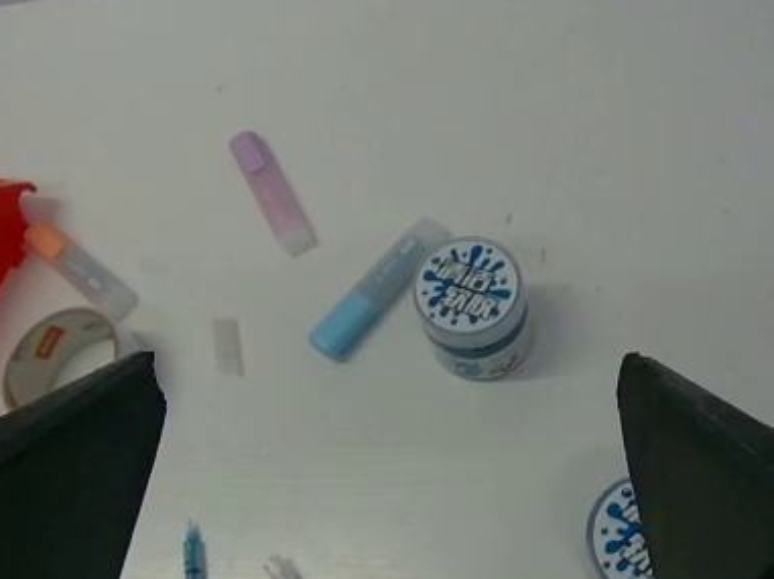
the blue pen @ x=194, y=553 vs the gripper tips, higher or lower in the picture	lower
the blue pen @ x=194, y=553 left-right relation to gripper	left
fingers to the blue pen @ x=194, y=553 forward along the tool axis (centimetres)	10
